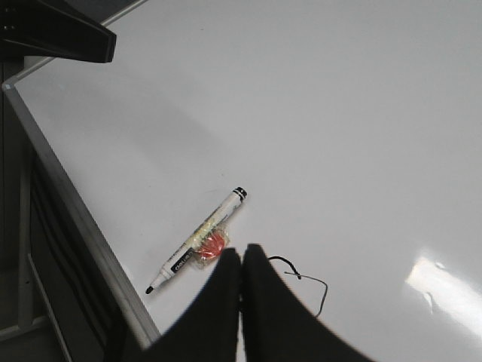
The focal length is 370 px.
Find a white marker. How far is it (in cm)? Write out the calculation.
Location: (233, 201)
Edges: (147, 293), (243, 189)
Span in pixels = √((243 - 147)² + (293 - 189)²) = 142 px
Actual span ≈ 14.1 cm
Depth = focal length × actual span / span in pixels = 370 × 14.1 / 142 = 36.7 cm
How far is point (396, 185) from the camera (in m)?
0.377
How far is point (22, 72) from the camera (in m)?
0.644
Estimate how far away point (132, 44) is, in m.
0.627
